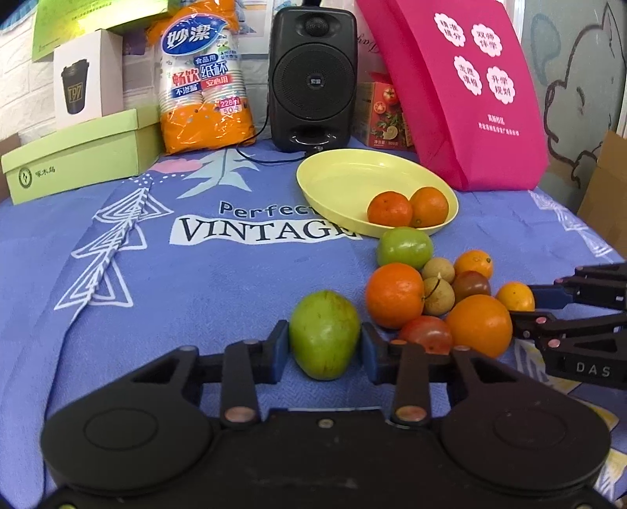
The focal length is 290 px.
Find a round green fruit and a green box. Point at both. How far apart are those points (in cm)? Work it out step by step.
Round green fruit: at (325, 324), depth ≈ 13.2 cm
Green box: at (118, 145), depth ≈ 29.4 cm
Offset in the image plane ≈ 32.6 cm
Depth offset = 29.4 − 13.2 = 16.2 cm
Straight-line distance = √(offset in the image plane² + depth offset²) = √(32.6² + 16.2²) = 36.4 cm
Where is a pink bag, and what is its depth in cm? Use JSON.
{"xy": [453, 57], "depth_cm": 34.3}
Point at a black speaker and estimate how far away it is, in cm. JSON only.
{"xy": [312, 74], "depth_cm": 35.0}
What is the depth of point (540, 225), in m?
0.322
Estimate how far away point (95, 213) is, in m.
0.246
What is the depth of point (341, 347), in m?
0.130
